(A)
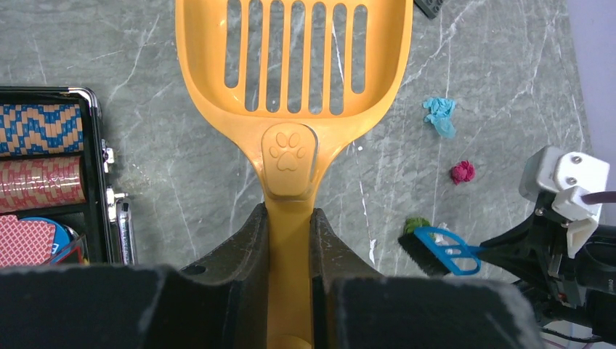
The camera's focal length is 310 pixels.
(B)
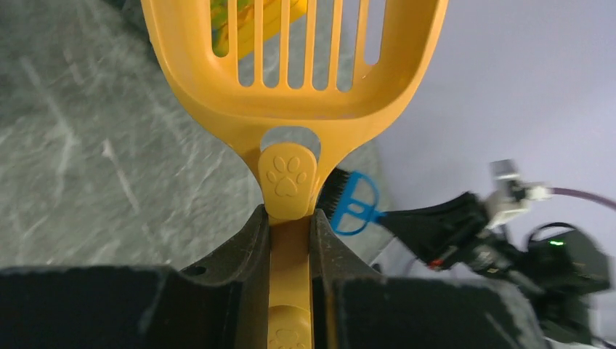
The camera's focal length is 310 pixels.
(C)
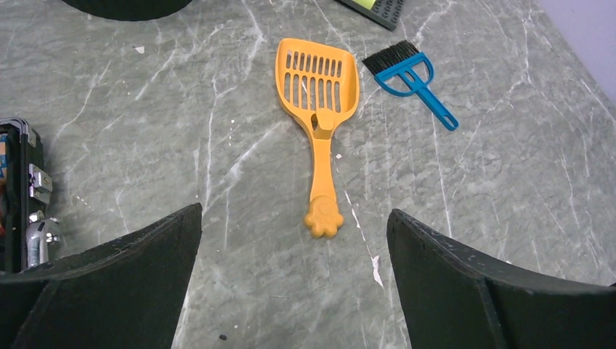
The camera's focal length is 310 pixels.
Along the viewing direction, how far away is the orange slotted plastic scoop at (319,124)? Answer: 328 mm.
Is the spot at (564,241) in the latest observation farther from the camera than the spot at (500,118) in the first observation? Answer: No.
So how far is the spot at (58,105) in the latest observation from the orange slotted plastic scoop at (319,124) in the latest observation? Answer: 261 mm.
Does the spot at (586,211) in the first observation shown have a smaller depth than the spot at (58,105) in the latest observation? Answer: Yes.
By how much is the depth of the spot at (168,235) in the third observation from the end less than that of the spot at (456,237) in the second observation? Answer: 79 mm.
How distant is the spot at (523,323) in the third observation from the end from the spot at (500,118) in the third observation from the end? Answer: 606 mm.
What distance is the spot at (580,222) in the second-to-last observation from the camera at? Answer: 631 mm.
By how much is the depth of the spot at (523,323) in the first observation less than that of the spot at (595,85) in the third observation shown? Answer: 561 mm.
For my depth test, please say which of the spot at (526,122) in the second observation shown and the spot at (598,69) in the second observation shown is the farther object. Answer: The spot at (526,122) in the second observation shown.
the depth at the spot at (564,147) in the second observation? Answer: 607 mm.
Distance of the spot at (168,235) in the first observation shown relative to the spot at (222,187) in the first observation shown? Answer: 71 mm.
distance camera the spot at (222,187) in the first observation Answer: 337 mm.
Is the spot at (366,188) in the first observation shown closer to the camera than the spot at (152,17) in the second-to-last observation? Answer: No.
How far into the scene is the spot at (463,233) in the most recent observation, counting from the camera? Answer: 376 mm.
